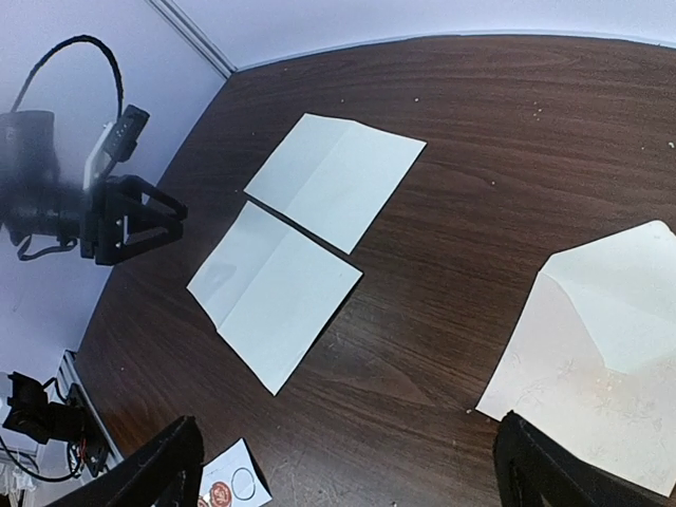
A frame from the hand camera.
Input: Which sideways direction, as seen in the image, moves the gripper toward the pinkish envelope located at column 602, row 359?
Output: right
Input: Could the fingertips reach the small white sticker strip located at column 232, row 486 by traveling at most 0.19 m in a straight line? Write 1 for yes and 0 for no.
Output: 0
Input: Toward the pinkish envelope located at column 602, row 359: does the small white sticker strip located at column 232, row 486 go closer to the camera or farther from the camera?
Output: closer
Input: Which vertical direction in the frame gets the small white sticker strip located at column 232, row 486 over to the pinkish envelope located at column 602, row 359?
Output: up
